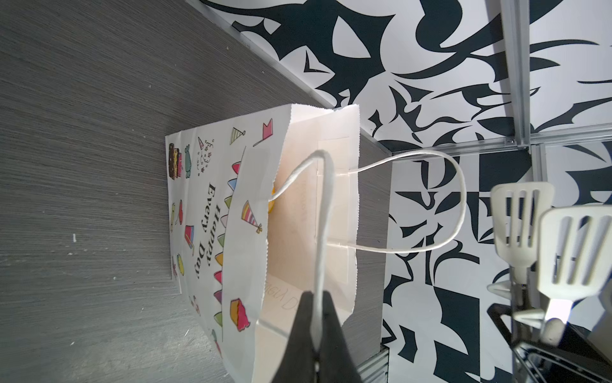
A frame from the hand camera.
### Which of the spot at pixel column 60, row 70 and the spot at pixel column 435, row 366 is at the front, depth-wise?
the spot at pixel column 60, row 70

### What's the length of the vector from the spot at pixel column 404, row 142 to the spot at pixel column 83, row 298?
It comes to 94cm.

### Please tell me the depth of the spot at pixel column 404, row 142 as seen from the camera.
The spot at pixel column 404, row 142 sits about 87cm away.

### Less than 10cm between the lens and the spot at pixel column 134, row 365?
no

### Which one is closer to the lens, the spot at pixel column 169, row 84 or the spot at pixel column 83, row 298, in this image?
It looks like the spot at pixel column 83, row 298 is nearer.

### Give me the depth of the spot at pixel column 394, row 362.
Roughly 81cm.

